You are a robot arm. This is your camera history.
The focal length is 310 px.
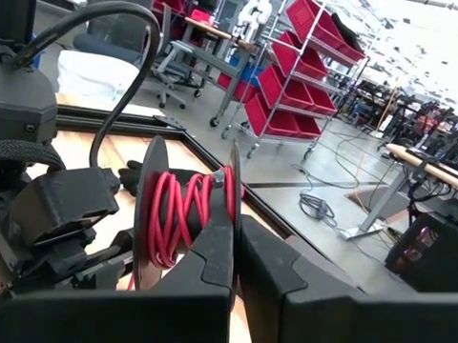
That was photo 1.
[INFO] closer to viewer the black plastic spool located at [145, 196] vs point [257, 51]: The black plastic spool located at [145, 196].
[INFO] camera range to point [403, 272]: 2.23 m.
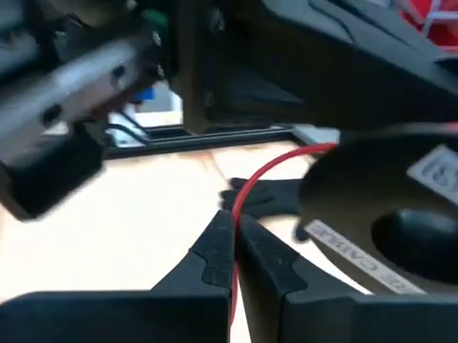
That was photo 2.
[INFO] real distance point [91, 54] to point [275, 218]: 0.36 m.
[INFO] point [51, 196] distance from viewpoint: 0.08 m.
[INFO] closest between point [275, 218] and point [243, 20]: Point [243, 20].
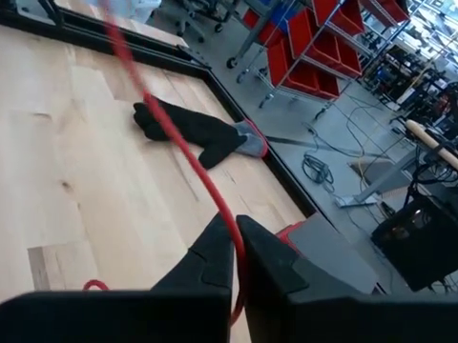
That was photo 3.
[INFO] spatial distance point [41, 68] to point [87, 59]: 0.08 m.
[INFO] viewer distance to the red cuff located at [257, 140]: 0.50 m.
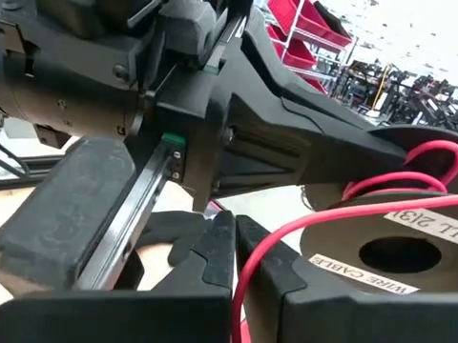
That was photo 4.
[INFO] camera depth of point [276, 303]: 0.06 m.
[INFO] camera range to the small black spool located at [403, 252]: 0.12 m.
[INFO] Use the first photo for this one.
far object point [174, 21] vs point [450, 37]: Point [450, 37].
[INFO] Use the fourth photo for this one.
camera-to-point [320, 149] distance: 0.11 m.
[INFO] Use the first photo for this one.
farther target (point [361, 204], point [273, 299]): Point [361, 204].
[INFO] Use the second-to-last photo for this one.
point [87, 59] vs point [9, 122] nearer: Point [9, 122].
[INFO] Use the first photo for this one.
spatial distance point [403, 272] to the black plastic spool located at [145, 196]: 2.56 m.
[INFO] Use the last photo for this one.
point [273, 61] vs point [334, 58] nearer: Point [273, 61].
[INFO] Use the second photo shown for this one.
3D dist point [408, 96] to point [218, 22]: 0.05 m.
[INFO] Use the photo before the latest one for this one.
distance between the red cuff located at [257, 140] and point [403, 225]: 2.15 m.
